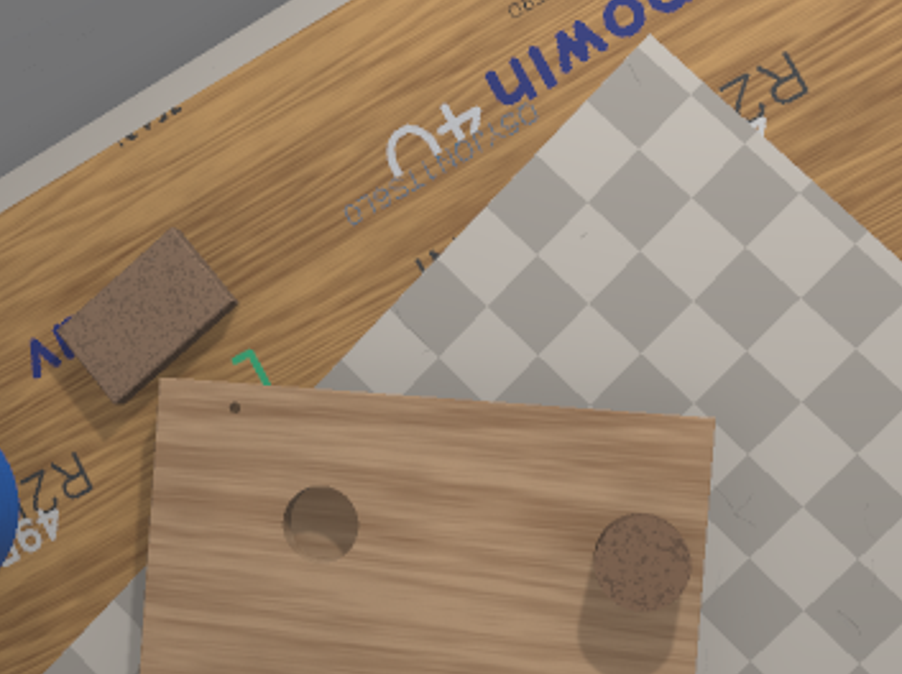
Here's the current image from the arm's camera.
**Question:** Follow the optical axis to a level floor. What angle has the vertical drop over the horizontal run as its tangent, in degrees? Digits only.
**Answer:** 82

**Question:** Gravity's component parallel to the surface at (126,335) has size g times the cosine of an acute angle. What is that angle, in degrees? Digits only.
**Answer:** 90

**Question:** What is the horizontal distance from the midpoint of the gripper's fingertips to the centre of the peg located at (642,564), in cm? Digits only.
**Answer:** 4

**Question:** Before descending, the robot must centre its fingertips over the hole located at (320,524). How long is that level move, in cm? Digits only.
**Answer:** 8

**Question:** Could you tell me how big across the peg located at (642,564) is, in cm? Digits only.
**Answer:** 3

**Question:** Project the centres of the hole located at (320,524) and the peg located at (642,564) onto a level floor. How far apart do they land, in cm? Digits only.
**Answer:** 12

